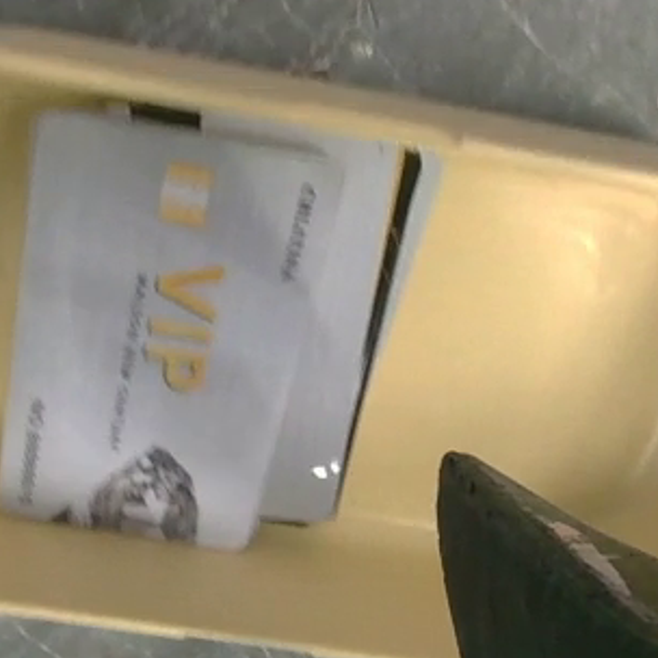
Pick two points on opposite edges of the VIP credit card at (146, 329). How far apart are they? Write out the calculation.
True span ≈ 5.5 cm
Endpoints: (17, 307), (299, 355)
Span in the image = √((299 - 17)² + (355 - 307)²) = 286 px
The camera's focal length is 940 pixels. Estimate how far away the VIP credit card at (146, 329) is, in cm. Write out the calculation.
Distance from the camera = focal length · true span / span in the image = 940 · 5.5 / 286 = 18.1 cm
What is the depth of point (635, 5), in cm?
17.0
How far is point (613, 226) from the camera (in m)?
0.18
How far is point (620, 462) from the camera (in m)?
0.21
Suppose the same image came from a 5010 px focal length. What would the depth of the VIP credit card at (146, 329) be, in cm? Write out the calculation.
Distance from the camera = focal length · true span / span in the image = 5010 · 5.5 / 286 = 96.3 cm
